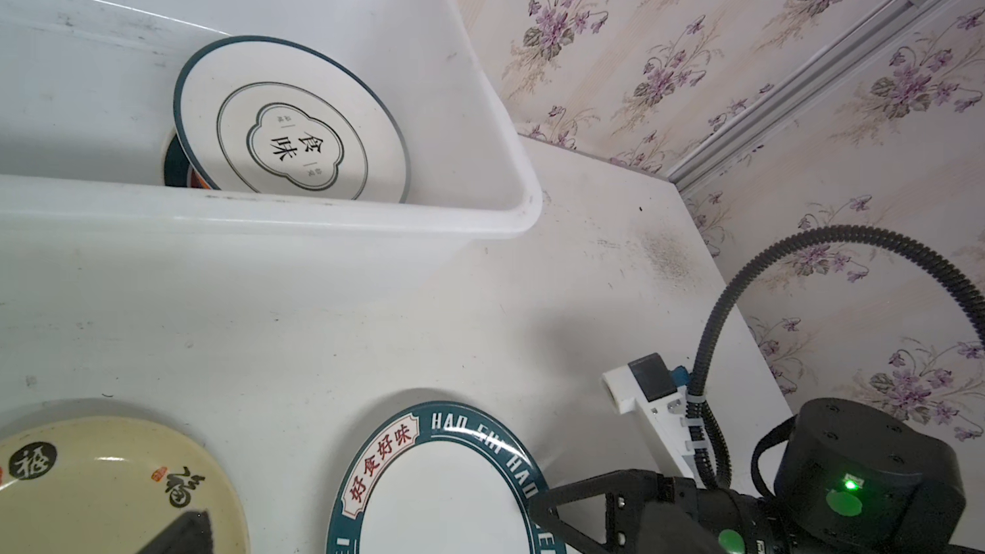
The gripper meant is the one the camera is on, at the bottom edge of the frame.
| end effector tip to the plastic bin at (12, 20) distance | 43.9 cm |
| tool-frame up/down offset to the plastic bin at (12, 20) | up by 10.1 cm |
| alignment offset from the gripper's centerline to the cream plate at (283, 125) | left by 11.6 cm and up by 3.3 cm |
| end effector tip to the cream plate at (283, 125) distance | 32.4 cm |
